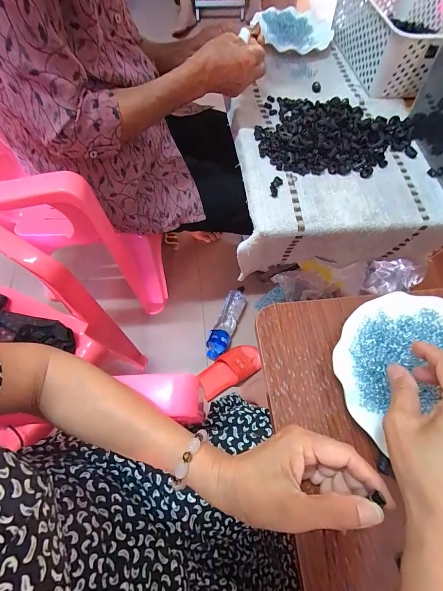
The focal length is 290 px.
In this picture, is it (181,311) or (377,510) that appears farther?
(181,311)

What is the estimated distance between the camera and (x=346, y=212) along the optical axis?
1.518ft

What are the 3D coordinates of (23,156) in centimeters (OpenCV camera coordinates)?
(-39.7, -27.8, 58.8)

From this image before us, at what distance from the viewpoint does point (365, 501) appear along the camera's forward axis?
0.682 feet

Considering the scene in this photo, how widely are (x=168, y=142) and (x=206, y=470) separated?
0.56 m

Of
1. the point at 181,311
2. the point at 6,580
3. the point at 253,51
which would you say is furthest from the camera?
the point at 181,311

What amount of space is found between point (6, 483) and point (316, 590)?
0.863ft

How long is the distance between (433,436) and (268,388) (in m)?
0.15

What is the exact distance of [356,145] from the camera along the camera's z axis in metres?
0.50

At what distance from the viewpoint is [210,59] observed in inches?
17.80

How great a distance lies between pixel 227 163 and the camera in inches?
22.62

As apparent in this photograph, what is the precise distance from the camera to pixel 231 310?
34.16 inches

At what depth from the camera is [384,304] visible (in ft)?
1.11

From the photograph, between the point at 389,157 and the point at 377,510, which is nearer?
the point at 377,510

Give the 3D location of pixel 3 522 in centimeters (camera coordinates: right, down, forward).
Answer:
(-14.0, 14.5, 18.9)

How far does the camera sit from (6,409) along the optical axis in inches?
11.46

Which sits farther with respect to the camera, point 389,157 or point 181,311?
point 181,311

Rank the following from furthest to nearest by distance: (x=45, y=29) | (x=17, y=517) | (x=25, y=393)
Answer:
(x=45, y=29) → (x=25, y=393) → (x=17, y=517)

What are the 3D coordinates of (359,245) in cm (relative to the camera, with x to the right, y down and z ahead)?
(23.6, -8.6, 50.3)

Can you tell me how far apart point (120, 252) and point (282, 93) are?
1.567 ft

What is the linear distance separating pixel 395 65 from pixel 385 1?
0.828 ft

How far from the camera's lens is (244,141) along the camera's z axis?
0.52 meters

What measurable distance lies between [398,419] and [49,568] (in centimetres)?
27.0
